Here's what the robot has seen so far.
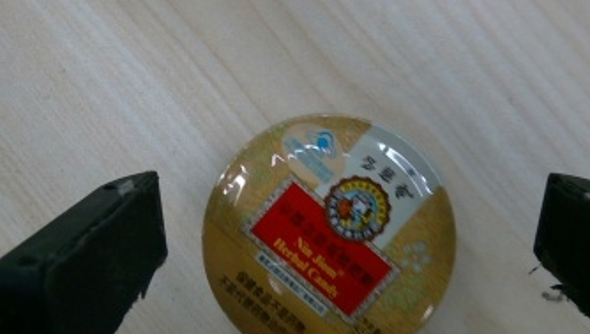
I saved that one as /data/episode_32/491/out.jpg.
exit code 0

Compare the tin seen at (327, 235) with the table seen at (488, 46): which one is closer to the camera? The tin is nearer the lens.
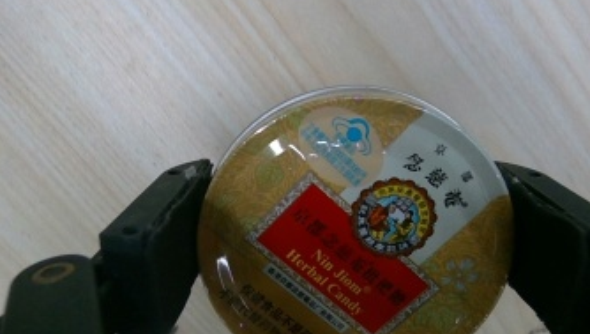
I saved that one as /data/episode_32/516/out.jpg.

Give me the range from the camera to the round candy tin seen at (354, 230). About 7.2 cm from the camera.
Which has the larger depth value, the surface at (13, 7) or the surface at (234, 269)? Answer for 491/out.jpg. Probably the surface at (13, 7).
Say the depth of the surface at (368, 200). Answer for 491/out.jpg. 9.9 cm, roughly.
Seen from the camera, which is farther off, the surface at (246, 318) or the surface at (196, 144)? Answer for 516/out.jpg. The surface at (196, 144).
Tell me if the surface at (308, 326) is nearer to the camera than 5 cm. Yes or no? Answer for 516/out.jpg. no
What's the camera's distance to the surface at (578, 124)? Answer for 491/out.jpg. Around 12.2 cm.
